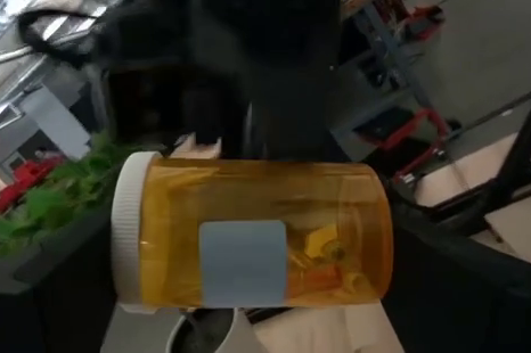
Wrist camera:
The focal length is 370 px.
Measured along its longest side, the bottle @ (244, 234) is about 2.6 inches.
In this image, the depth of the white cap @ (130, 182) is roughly 3.6 inches.
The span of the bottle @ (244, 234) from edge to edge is 1.4 inches.
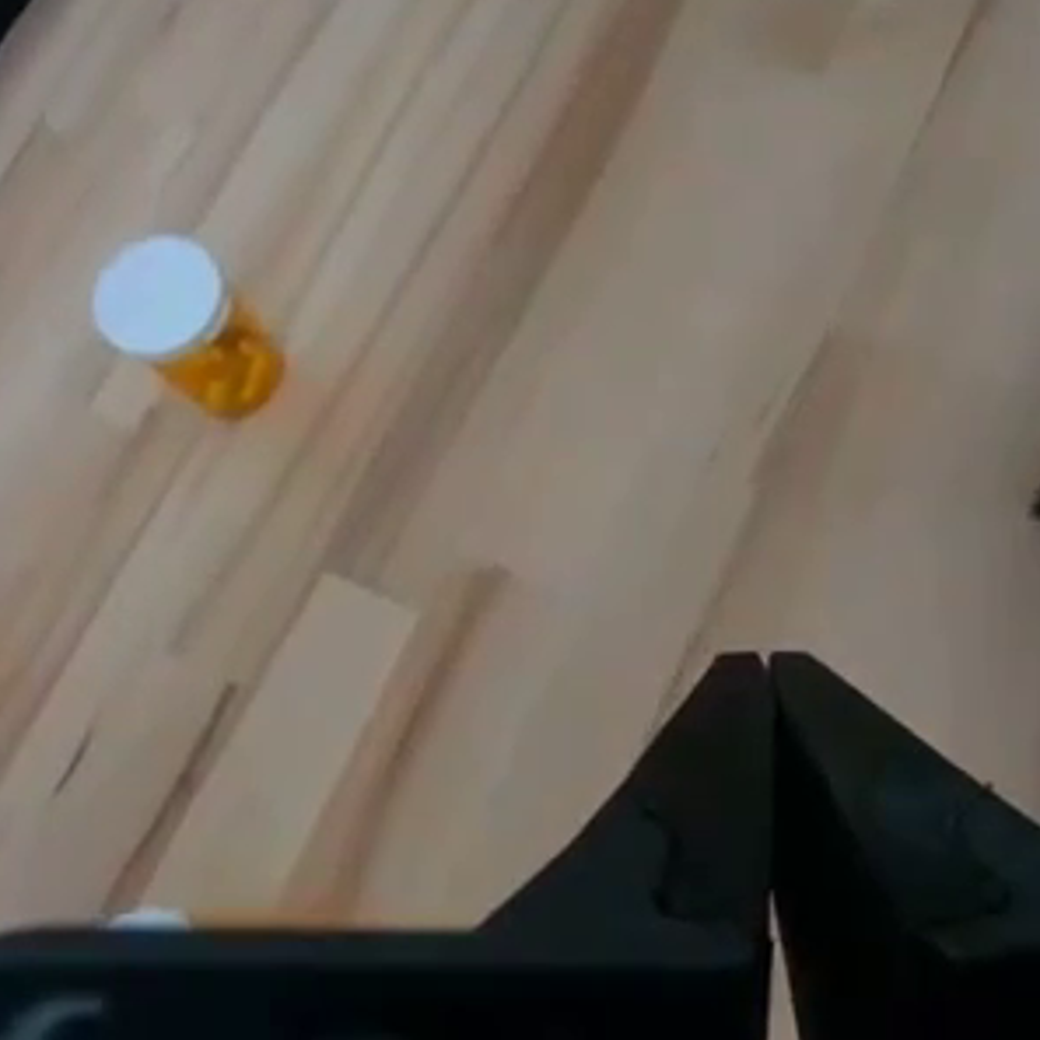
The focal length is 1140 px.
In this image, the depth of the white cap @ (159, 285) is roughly 15.2 inches.
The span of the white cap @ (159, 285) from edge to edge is 1.8 inches.
